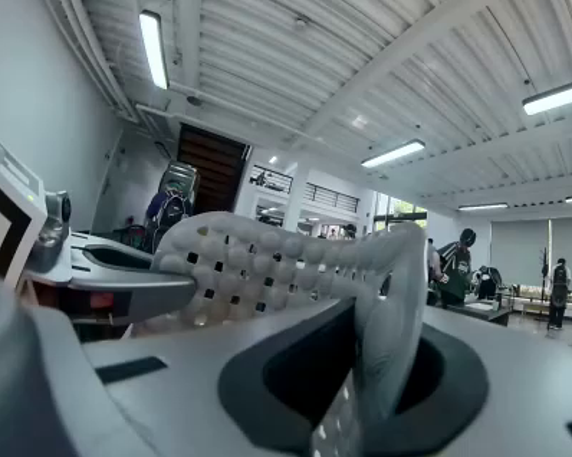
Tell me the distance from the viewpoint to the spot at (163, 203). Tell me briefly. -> Depth: 8.7 ft.
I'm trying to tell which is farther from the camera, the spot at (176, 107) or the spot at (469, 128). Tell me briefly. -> I'd go with the spot at (176, 107).
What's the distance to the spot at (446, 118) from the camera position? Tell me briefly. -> The spot at (446, 118) sits about 5.9 ft away.
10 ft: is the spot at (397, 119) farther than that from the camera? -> No.
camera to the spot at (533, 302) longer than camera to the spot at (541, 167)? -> Yes.
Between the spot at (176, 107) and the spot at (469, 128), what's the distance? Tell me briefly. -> They're about 14.2 ft apart.
